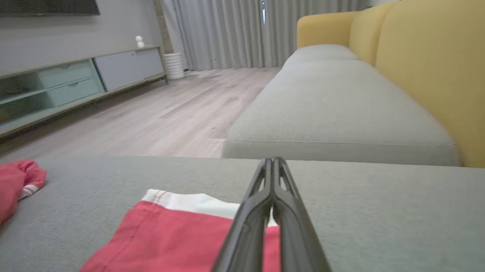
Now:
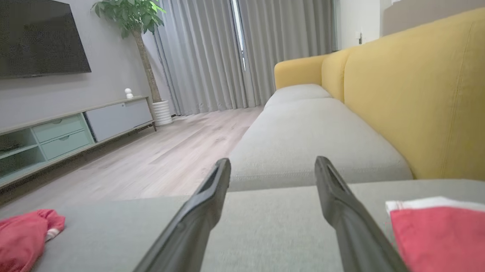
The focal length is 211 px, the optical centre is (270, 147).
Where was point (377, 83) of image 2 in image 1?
[428, 43]
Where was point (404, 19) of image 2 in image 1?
out of view
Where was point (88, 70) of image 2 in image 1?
[97, 13]
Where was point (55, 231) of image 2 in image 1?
[33, 187]
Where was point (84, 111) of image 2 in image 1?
[93, 57]
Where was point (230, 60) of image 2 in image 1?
[249, 11]
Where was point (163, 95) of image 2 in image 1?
[176, 46]
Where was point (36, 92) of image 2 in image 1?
[43, 33]
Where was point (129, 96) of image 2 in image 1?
[140, 44]
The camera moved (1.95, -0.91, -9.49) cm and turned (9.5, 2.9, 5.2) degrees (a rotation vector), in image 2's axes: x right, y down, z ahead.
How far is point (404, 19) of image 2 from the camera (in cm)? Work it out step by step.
Match in image 1: out of view, so can't triangulate
Depth by eye ≈ 117.9 cm
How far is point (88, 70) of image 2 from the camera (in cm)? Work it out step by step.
Match in image 1: (97, 13)
Lens distortion: too large to triangulate
Depth by eye ≈ 227.7 cm
